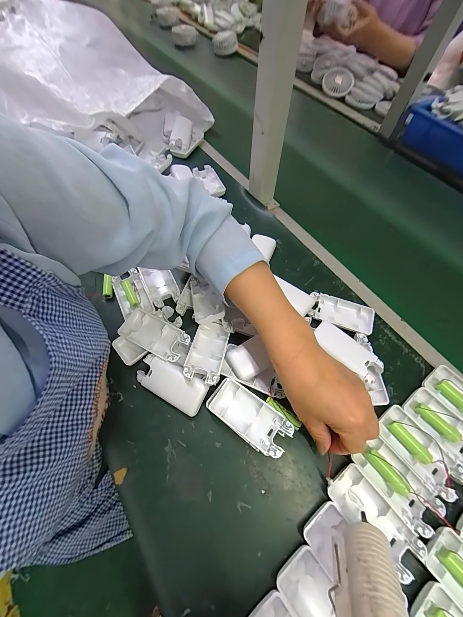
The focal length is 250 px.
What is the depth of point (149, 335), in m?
0.339
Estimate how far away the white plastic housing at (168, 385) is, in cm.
32.4
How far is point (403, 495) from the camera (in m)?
0.269
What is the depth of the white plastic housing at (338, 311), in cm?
38.0
